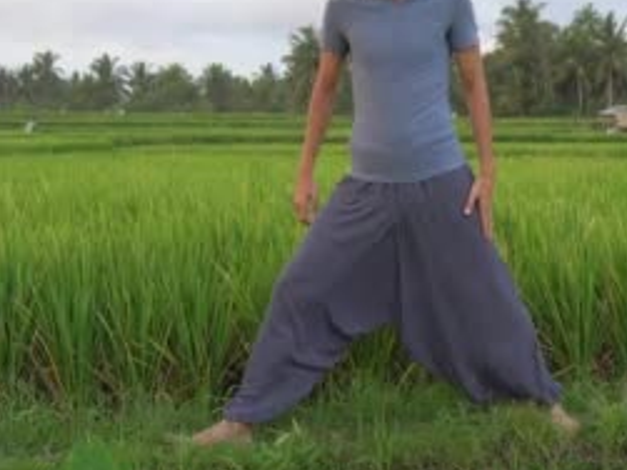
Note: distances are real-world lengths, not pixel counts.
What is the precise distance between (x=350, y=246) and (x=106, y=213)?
7.69ft

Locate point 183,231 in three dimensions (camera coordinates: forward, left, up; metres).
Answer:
(3.75, 0.46, 0.02)

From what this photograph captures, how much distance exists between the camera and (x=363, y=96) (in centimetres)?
255

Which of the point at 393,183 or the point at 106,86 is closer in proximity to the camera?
the point at 393,183

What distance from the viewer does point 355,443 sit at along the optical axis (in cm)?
251

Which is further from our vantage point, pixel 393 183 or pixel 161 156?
pixel 161 156

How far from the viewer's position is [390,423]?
2.78 m

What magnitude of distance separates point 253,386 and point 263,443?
6.9 inches

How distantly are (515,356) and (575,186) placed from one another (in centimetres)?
381

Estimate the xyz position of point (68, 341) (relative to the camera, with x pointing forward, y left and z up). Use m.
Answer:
(2.98, 0.69, -0.30)

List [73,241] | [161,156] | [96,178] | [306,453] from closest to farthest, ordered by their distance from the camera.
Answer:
[306,453] → [73,241] → [96,178] → [161,156]

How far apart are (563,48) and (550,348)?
132 feet

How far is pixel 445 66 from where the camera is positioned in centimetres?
256

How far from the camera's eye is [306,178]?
2.73 meters

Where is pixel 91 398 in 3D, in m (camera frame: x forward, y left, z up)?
(3.04, 0.64, -0.47)

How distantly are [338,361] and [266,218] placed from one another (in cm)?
131

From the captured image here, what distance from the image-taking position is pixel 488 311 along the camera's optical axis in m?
2.56

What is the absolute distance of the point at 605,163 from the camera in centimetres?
992

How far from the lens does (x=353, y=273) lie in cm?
260

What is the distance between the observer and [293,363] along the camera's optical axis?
102 inches

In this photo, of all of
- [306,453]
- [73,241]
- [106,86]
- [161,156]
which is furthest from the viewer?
[106,86]

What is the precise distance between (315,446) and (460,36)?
3.42ft

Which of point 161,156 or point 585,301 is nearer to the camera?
point 585,301
